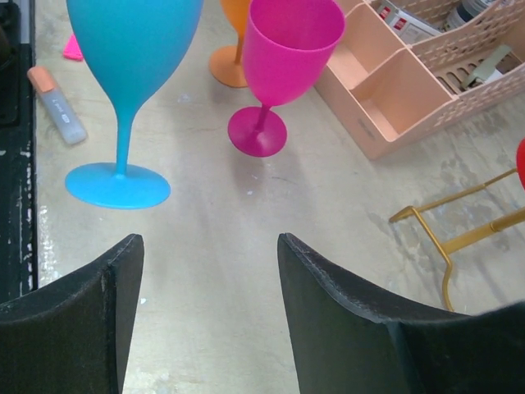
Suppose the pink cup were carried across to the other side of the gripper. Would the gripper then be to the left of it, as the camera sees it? No
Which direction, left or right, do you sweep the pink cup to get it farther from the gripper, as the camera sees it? Right
